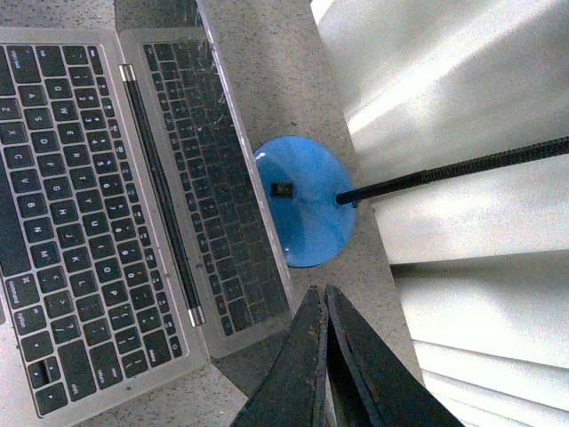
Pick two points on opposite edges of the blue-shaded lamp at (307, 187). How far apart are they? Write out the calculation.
Actual size ≈ 13.7 cm
Opposite edges: (292, 136), (330, 259)
Size in pixels = sqrt((330 - 292)^2 + (259 - 136)^2) = 129 px
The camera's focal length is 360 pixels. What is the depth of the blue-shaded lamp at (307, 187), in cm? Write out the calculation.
Distance from the camera = focal length * actual size / size in pixels = 360 * 13.7 / 129 = 38.2 cm
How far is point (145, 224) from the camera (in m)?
0.298
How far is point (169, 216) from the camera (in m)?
0.309
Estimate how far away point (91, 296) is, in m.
0.269
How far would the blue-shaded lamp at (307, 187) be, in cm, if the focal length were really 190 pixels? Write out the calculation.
Distance from the camera = focal length * actual size / size in pixels = 190 * 13.7 / 129 = 20.2 cm
